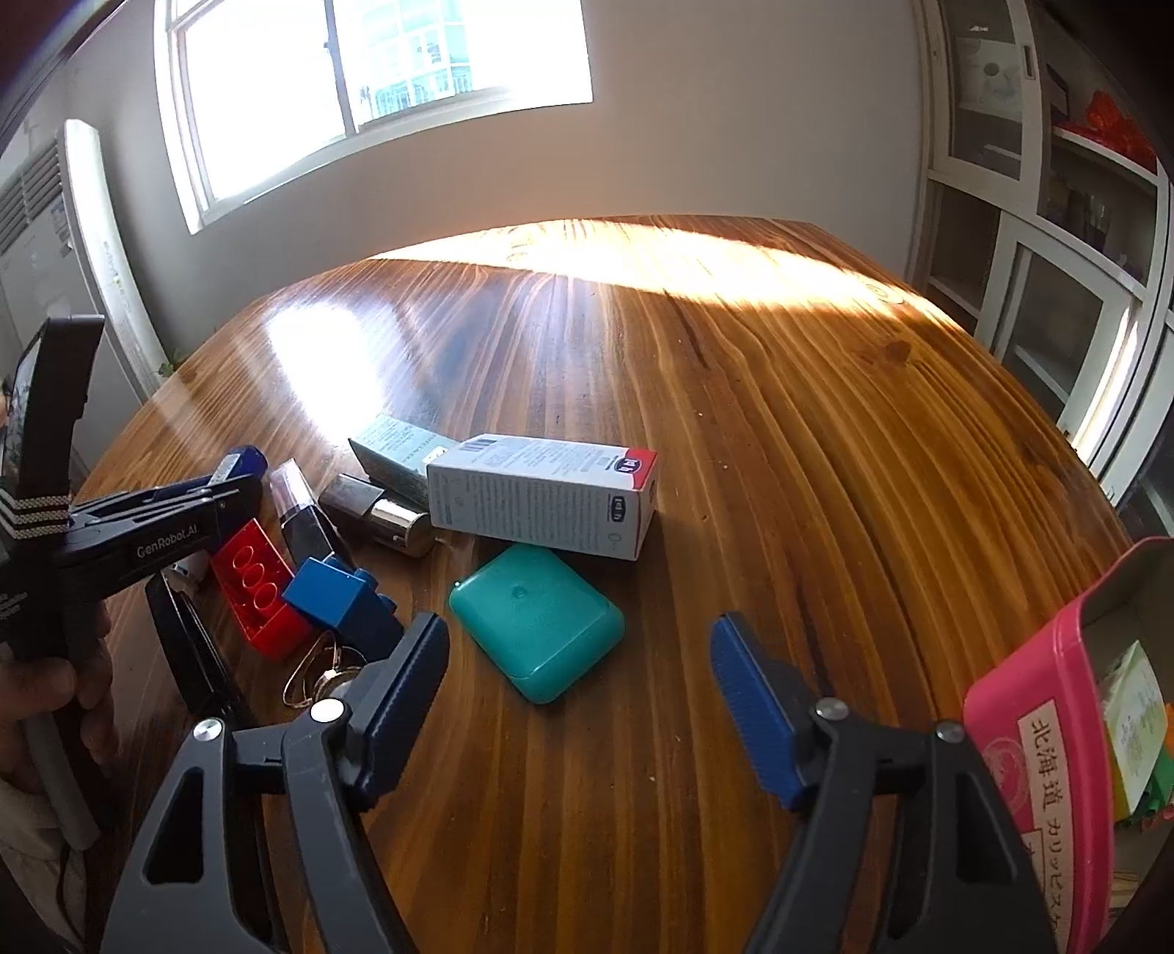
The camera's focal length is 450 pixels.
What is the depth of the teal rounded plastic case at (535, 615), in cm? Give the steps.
Real span ≈ 3.8 cm
Edge pixels: (488, 657), (581, 576)
Apparent span = √((581 - 488)² + (657 - 576)²) = 123 px
Distance from the camera = focal length · real span / apparent span = 450 · 3.8 / 123 = 13.9 cm
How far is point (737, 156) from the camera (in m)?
0.838
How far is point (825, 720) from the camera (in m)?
0.067
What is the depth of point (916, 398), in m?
0.217
